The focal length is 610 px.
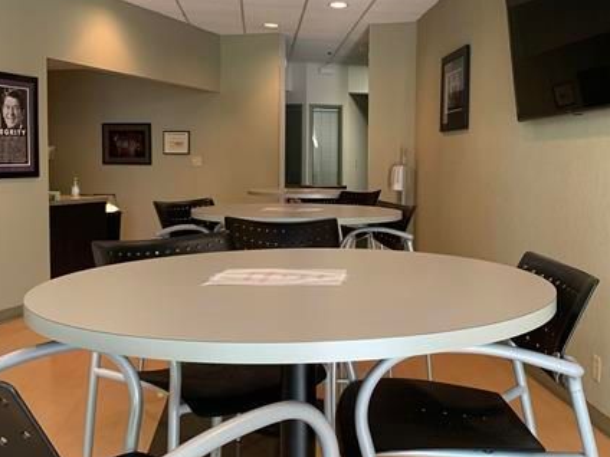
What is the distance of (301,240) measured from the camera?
8.50 ft

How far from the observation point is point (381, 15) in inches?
232

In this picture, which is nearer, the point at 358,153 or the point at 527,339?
the point at 527,339

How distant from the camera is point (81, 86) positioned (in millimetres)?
7402

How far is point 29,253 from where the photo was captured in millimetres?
4921

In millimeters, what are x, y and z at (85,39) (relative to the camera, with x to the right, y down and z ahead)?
(-1861, -1617, 5307)

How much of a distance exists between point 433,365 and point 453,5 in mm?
2931

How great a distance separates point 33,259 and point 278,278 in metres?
4.01

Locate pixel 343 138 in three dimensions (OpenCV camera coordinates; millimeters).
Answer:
(618, -1449, 9753)

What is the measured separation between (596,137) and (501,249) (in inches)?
51.1

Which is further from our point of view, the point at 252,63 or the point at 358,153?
the point at 358,153

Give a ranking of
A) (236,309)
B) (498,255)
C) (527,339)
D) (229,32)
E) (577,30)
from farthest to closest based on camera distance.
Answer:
(229,32) > (498,255) > (577,30) > (527,339) > (236,309)

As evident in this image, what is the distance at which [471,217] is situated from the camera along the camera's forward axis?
447 cm

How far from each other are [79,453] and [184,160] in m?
5.18

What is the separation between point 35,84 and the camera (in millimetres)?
4823

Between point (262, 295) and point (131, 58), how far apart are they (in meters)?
5.17

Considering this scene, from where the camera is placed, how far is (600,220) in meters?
2.71

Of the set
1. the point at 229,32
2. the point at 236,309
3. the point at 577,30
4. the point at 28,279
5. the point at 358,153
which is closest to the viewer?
the point at 236,309

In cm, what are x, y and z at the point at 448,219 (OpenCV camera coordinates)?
(120, -8, 505)

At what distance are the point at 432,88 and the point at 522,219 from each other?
7.82ft

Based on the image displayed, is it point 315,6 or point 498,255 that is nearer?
point 498,255

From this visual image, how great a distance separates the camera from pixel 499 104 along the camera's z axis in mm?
3901

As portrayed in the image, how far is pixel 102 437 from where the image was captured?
2727 millimetres
